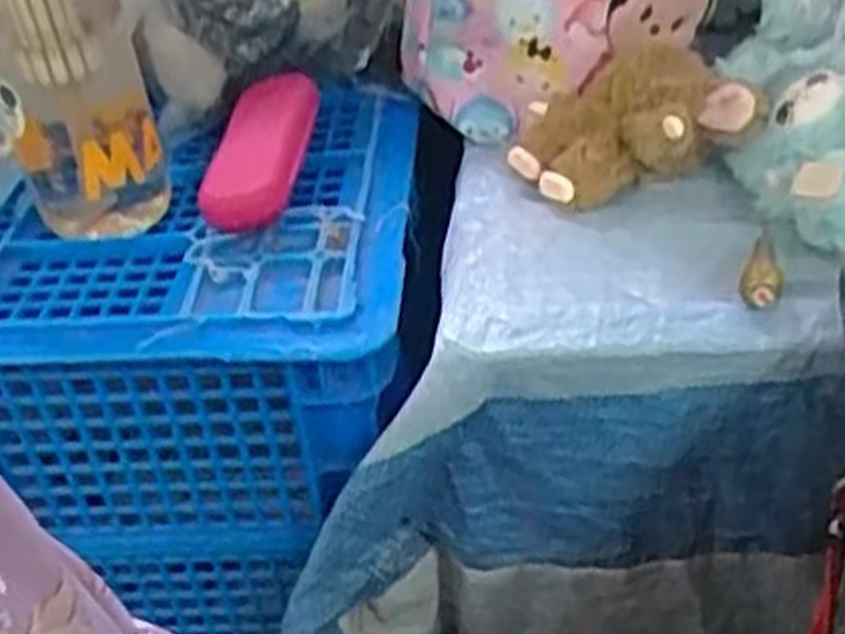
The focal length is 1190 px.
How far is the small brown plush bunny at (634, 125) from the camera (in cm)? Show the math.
Opposite edges: (541, 197), (743, 82)
Real span ≈ 13.1 cm
Apparent span = √((743 - 541)² + (197 - 82)²) = 232 px
Distance from the camera = focal length × real span / apparent span = 1190 × 13.1 / 232 = 67.2 cm
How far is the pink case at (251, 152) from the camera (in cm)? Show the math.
Opposite edges: (293, 72), (228, 233)
Real span ≈ 9.9 cm
Apparent span = √((293 - 228)² + (233 - 72)²) = 174 px
Distance from the camera = focal length × real span / apparent span = 1190 × 9.9 / 174 = 67.7 cm
